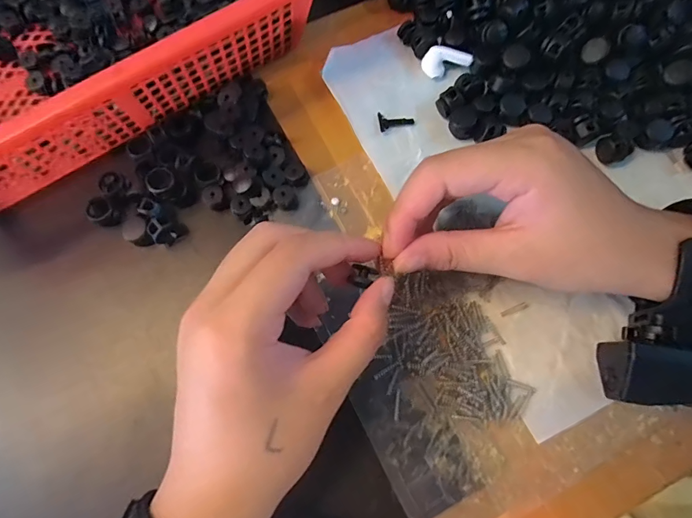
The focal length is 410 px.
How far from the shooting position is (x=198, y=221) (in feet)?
0.88

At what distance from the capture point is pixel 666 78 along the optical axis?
252 millimetres

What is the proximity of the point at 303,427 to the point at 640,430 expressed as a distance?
0.18m

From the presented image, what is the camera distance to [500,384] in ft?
0.74

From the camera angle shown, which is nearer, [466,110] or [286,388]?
[286,388]

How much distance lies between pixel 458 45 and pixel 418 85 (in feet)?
0.12

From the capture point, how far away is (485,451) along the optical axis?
219 mm

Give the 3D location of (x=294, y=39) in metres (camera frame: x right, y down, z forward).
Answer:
(-0.034, -0.147, 0.276)

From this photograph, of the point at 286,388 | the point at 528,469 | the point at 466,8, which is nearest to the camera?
the point at 286,388

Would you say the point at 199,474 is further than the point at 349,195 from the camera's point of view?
No

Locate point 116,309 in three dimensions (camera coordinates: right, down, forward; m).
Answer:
(-0.137, 0.030, 0.247)

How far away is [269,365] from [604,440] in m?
0.19

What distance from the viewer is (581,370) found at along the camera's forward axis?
0.23 meters

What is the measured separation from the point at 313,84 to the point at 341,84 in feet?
0.07

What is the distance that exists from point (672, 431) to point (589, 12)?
25.1 cm

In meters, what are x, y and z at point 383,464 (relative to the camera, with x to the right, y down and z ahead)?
(0.020, 0.109, 0.219)

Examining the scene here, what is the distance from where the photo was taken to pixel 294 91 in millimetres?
283

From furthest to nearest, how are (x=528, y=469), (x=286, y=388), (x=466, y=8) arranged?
(x=466, y=8) > (x=528, y=469) > (x=286, y=388)

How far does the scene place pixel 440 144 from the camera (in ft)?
0.87

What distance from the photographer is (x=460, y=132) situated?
0.846 ft

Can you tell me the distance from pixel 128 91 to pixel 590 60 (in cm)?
27.8

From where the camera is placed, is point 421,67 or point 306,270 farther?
point 421,67

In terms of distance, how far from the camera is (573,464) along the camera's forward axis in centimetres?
21.6
